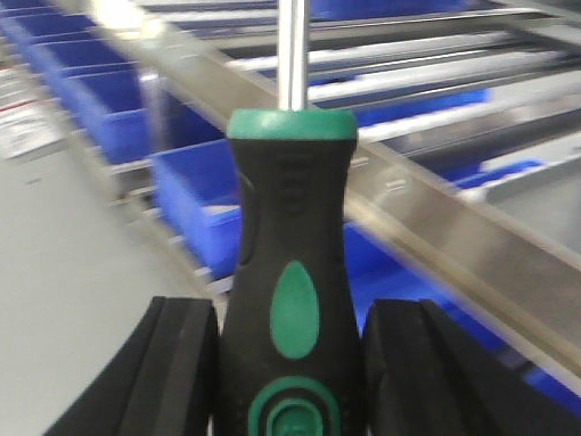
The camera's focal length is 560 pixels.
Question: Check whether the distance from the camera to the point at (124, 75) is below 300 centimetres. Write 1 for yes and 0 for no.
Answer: 1

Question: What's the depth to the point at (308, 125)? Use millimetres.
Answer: 109 millimetres

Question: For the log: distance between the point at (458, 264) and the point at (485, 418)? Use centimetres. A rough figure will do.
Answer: 41 centimetres

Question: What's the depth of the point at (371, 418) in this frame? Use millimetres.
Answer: 106 millimetres

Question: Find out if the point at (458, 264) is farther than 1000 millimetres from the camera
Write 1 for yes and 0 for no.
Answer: 0

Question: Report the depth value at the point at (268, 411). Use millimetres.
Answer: 107 millimetres

